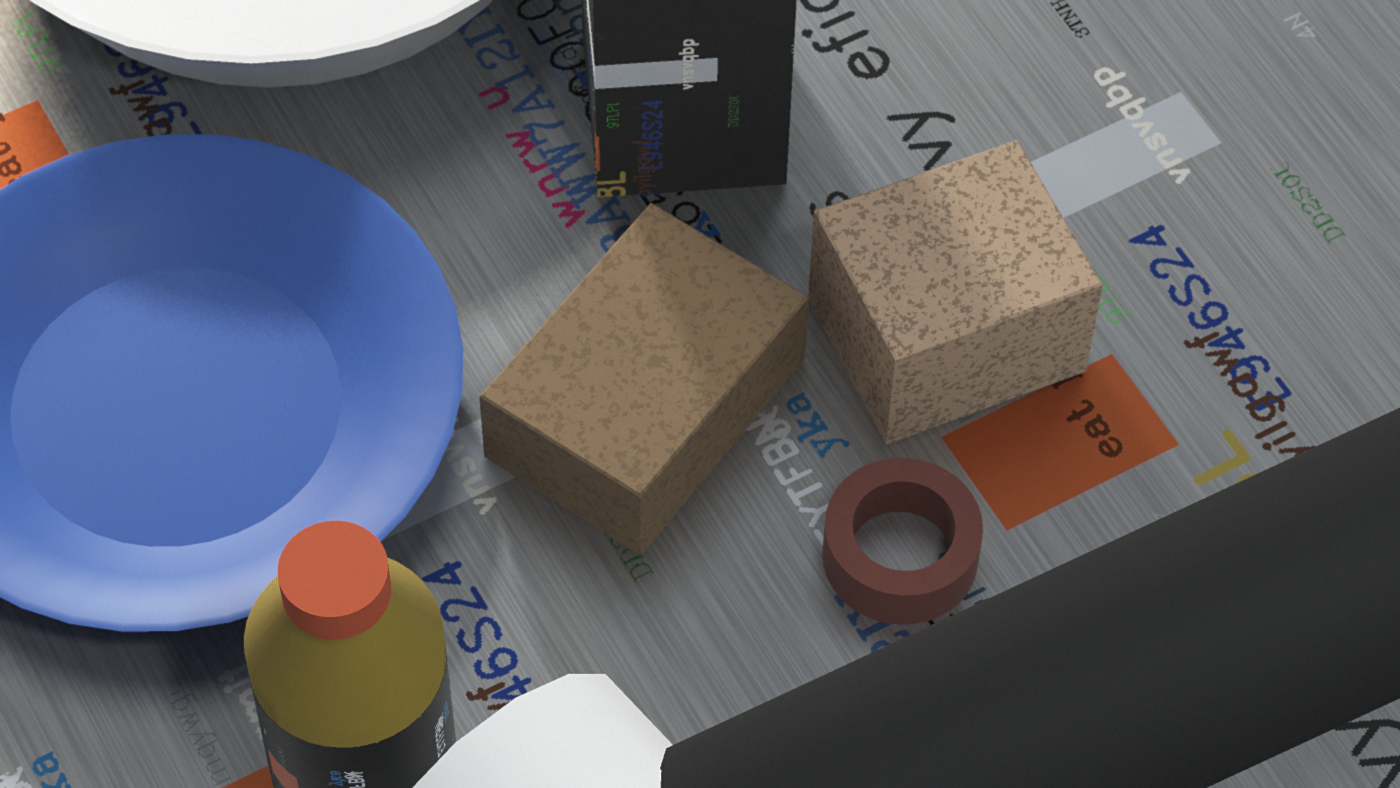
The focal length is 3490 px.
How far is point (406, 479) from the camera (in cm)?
108.8
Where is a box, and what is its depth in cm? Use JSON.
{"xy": [952, 291], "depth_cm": 108.9}
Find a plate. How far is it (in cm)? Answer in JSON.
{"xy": [206, 374], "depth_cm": 112.7}
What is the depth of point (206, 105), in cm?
118.9
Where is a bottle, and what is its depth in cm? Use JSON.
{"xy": [348, 665], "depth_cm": 95.5}
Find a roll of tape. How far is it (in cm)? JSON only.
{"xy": [912, 496], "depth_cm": 109.8}
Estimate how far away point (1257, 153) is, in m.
1.183
